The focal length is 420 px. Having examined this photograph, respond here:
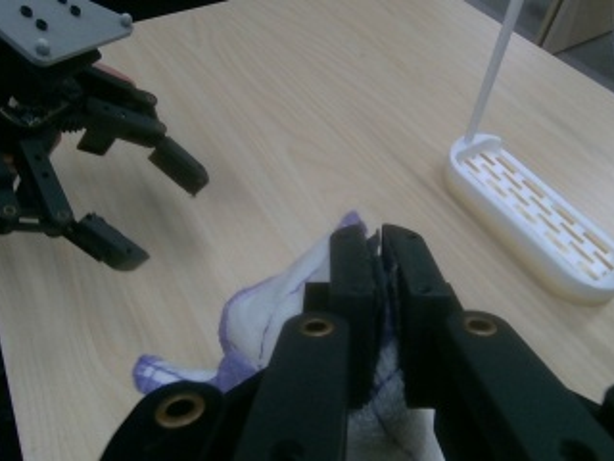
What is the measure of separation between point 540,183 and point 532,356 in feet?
1.063

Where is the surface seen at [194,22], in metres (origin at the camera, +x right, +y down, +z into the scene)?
(-0.133, -0.248, 0.504)

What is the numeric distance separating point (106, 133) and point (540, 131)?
379 mm

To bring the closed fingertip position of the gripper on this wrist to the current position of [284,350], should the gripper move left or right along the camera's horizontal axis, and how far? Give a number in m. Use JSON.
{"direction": "left", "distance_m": 0.019}

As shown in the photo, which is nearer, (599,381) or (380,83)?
(599,381)

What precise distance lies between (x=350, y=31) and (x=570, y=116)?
266 mm

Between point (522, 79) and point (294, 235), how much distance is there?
329mm

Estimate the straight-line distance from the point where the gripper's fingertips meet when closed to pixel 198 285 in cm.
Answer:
20.7

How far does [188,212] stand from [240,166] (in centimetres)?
6.2

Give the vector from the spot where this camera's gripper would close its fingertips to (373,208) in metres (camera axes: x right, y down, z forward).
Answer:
(0.038, -0.024, 0.224)

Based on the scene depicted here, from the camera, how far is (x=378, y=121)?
401 mm

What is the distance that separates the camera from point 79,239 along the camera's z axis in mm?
230

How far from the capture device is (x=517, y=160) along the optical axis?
0.372 meters

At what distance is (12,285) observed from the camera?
0.295 meters

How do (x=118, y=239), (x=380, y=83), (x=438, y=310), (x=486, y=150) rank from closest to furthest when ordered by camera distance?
(x=438, y=310), (x=118, y=239), (x=486, y=150), (x=380, y=83)

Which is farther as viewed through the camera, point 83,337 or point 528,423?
point 83,337

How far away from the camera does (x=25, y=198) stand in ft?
0.710

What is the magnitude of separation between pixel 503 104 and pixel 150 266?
1.218ft

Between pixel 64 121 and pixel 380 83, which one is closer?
pixel 64 121

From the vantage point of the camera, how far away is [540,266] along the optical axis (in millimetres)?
289

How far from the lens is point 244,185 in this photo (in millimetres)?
350

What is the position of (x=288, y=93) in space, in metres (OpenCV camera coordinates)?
(-0.018, -0.139, 0.424)

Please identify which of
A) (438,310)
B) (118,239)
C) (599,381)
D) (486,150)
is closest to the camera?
(438,310)

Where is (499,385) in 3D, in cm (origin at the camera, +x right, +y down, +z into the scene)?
(2.6, 2.1, 5.4)

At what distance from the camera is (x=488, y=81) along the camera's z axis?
0.987 ft

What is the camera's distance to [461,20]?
52.4 cm

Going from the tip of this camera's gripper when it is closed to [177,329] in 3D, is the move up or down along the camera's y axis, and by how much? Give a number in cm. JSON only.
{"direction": "down", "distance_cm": 5.8}
